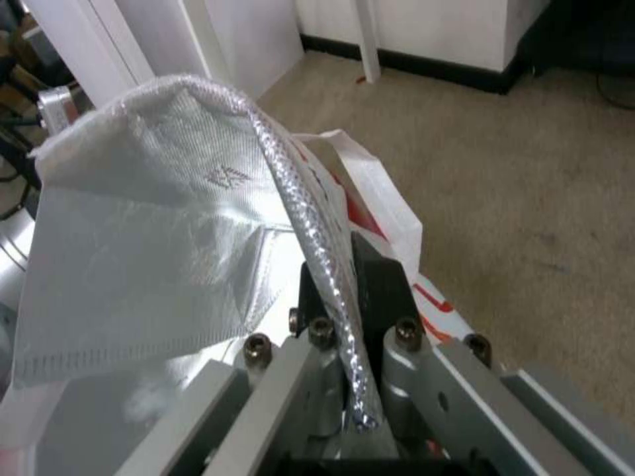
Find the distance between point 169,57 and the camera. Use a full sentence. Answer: Point 169,57 appears at a camera distance of 1.167 m.
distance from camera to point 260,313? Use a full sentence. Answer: The camera is separated from point 260,313 by 0.219 m.
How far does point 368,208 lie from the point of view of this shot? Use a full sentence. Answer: The distance from the camera to point 368,208 is 0.204 m.
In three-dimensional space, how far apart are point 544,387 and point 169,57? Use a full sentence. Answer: The distance separating point 544,387 and point 169,57 is roughly 1.355 m.
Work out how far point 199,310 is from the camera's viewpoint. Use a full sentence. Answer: From where the picture was taken, point 199,310 is about 0.225 m away.
